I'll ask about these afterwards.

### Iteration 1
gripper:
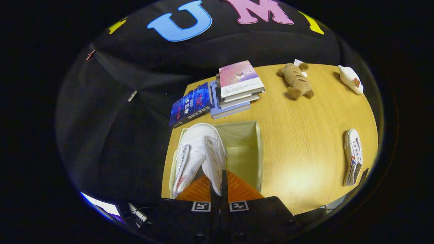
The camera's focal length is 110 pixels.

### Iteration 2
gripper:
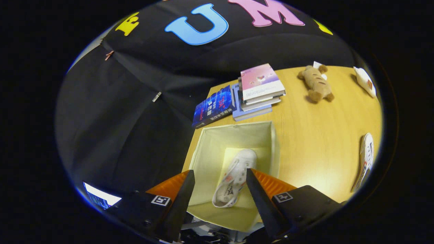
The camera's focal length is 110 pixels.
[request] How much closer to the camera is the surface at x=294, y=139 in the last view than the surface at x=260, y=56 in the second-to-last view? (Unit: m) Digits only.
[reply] 0.219
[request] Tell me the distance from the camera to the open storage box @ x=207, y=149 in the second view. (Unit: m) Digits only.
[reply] 0.320
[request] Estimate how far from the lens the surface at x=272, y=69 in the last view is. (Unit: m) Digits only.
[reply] 0.413
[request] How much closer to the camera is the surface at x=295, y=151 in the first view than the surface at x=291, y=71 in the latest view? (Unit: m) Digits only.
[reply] 0.179
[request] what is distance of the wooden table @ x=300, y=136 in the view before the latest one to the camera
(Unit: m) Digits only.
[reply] 0.298
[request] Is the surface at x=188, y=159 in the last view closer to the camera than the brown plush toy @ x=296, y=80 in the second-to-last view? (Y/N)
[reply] N
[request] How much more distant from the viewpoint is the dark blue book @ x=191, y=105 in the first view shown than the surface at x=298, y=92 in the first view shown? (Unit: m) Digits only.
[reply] 0.202
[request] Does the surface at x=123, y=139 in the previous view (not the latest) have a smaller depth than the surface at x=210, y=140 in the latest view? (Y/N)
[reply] N
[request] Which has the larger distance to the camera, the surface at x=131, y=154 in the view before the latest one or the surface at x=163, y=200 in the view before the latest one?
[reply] surface at x=131, y=154 in the view before the latest one
